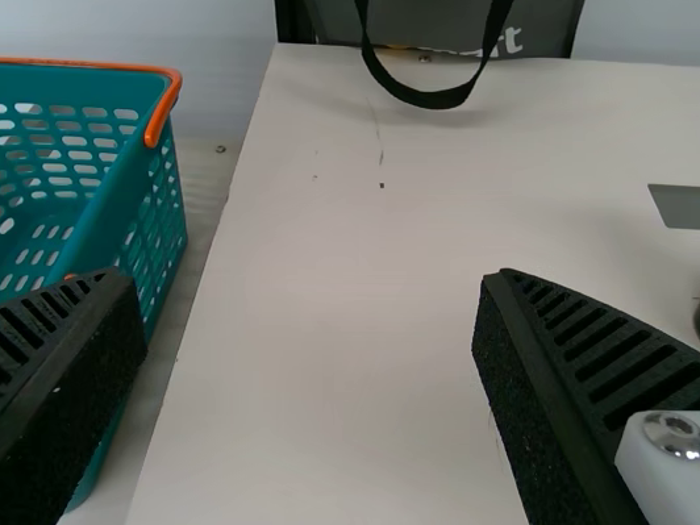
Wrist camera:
<question>Where along the depth axis is the spot at column 200, row 390, counting from the camera? Answer in cm.</question>
<answer>32.1</answer>
<question>how far away is the spot at column 387, row 108 from the camera in this shot
Answer in cm.</question>
<answer>50.0</answer>
<question>The spot at column 699, row 457 or the spot at column 65, row 142, farther from camera?</question>
<answer>spot at column 65, row 142</answer>
<question>Is the spot at column 340, row 290 nearer the camera than the spot at column 126, row 3, or is it the reverse?</question>
<answer>spot at column 340, row 290</answer>
<question>Find the distance between the spot at column 357, row 154 and the camera. Answer in cm.</question>
<answer>45.7</answer>
